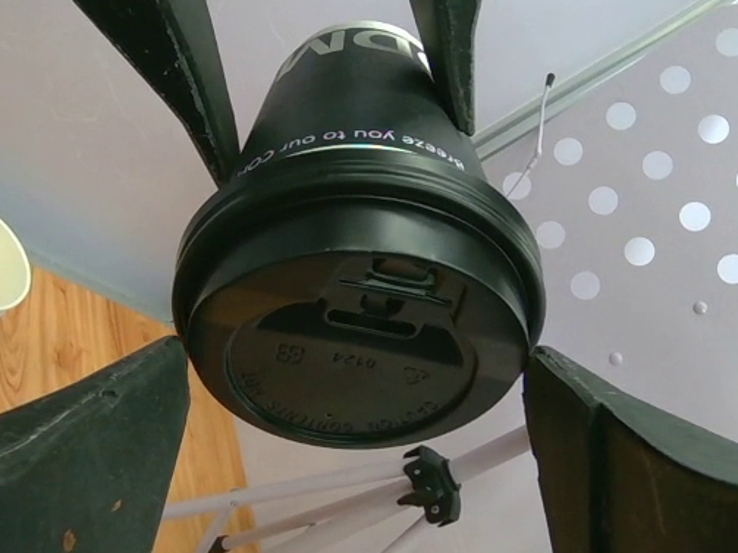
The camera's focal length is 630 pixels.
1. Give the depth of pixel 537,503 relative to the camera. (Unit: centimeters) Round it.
Pixel 537,503 sits about 64 cm away.
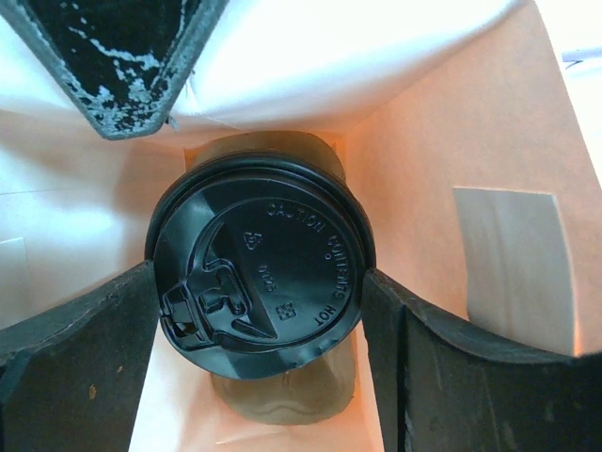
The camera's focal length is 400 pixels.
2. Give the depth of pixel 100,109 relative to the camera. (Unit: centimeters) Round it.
Pixel 100,109 sits about 7 cm away.
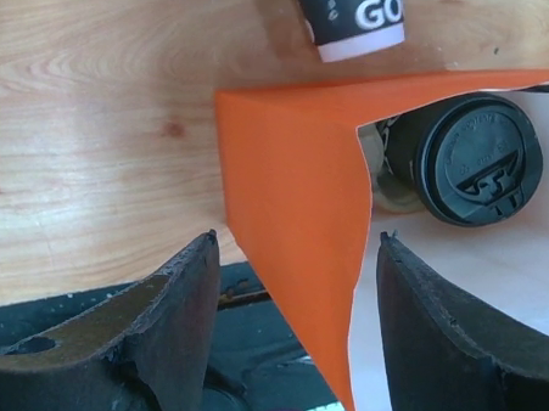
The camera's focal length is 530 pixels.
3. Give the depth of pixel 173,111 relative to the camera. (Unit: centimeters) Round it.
Pixel 173,111 sits about 40 cm away.
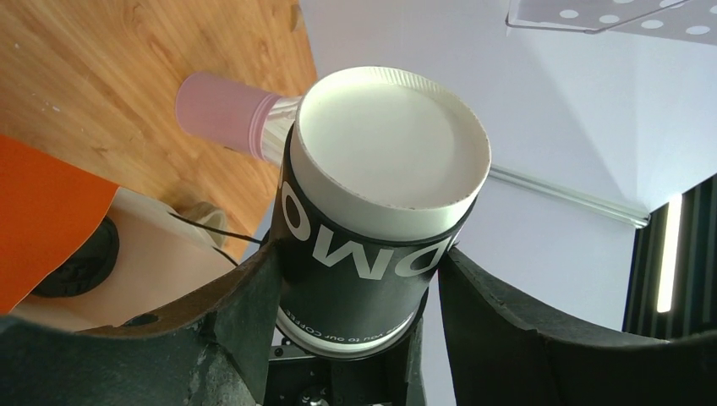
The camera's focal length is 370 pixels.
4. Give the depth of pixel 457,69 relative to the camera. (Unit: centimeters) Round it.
Pixel 457,69 sits about 78 cm away.
